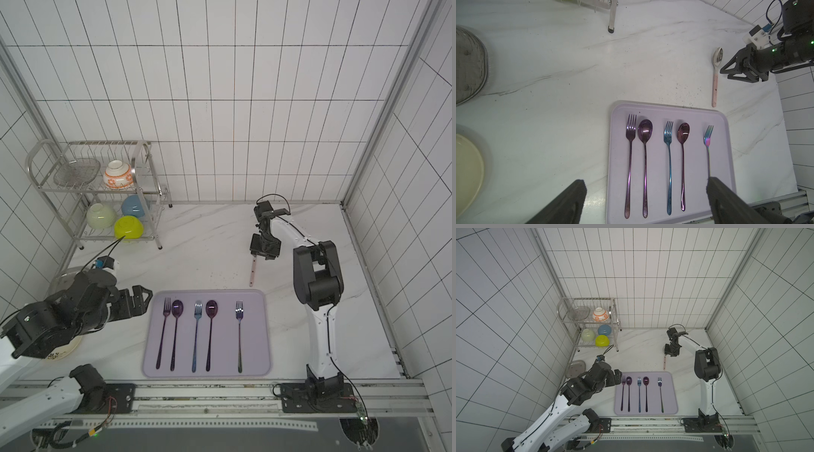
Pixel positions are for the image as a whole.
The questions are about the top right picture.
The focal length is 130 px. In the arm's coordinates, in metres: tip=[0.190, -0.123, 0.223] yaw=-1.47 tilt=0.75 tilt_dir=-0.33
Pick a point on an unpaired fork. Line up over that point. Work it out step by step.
Unpaired fork: pixel (708, 139)
Going straight down, the gripper lands at: (605, 153)
Error right in the image ≈ 0.307 m
Error up in the image ≈ 0.030 m
Image right, in the arm's axes = (cos(yaw), sin(yaw)) = (cos(-1.47), sin(-1.47)) = (0.101, -0.995)
Image up, in the arm's axes = (-sin(yaw), cos(yaw)) = (0.995, 0.101)
Move = error right × image right + error up × image up = 0.307 × (0.101, -0.995) + 0.030 × (0.995, 0.101) = (0.061, -0.302) m
New position = tip + move = (0.190, -0.123) + (0.061, -0.302) = (0.251, -0.425) m
Distance to move = √(0.061² + (-0.302)²) = 0.308 m
Lined up before moving (within 0.02 m)? 0.308 ≥ 0.02, so no
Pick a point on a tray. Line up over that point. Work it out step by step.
Tray: pixel (698, 116)
Going straight down, the gripper lands at: (605, 153)
Error right in the image ≈ 0.281 m
Error up in the image ≈ 0.096 m
Image right, in the arm's axes = (cos(yaw), sin(yaw)) = (cos(-1.47), sin(-1.47)) = (0.101, -0.995)
Image up, in the arm's axes = (-sin(yaw), cos(yaw)) = (0.995, 0.101)
Move = error right × image right + error up × image up = 0.281 × (0.101, -0.995) + 0.096 × (0.995, 0.101) = (0.124, -0.270) m
New position = tip + move = (0.190, -0.123) + (0.124, -0.270) = (0.314, -0.393) m
Distance to move = √(0.124² + (-0.270)²) = 0.297 m
Lined up before moving (within 0.02 m)? 0.297 ≥ 0.02, so no
